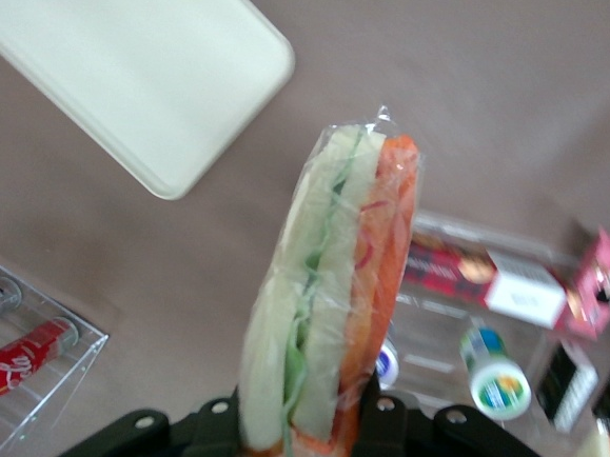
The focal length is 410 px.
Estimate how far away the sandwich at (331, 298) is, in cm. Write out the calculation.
Real size: about 4.4 cm
Opposite edges: (263, 279), (391, 316)
Apparent size = sqrt((391 - 263)^2 + (316 - 279)^2) = 133 px
Depth = focal length * real size / apparent size = 410 * 4.4 / 133 = 13.6 cm
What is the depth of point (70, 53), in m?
0.515
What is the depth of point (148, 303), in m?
0.595
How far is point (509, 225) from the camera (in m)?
0.522
